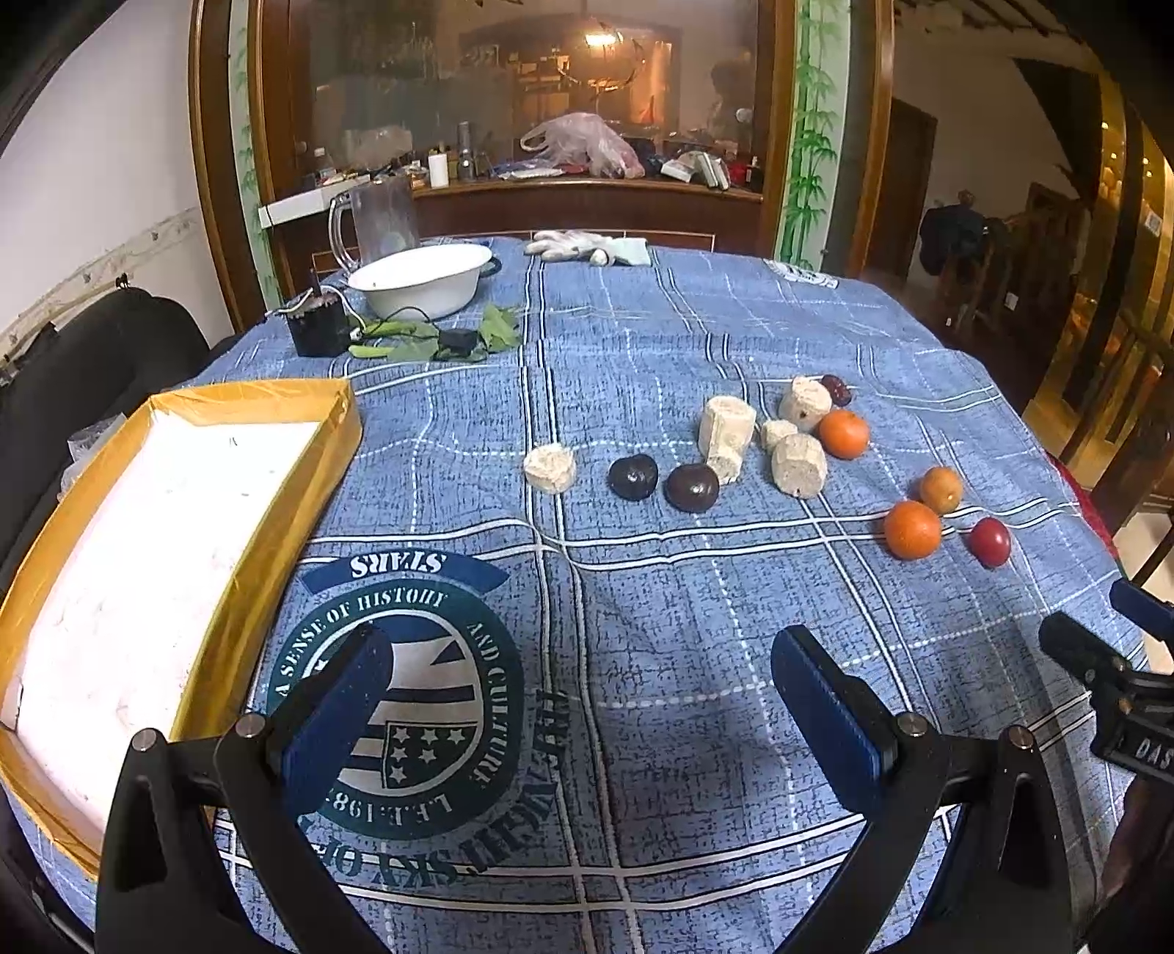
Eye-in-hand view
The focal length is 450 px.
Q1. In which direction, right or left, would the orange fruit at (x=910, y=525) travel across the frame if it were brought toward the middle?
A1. left

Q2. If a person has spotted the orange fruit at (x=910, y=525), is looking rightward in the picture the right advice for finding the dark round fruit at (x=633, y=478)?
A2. no

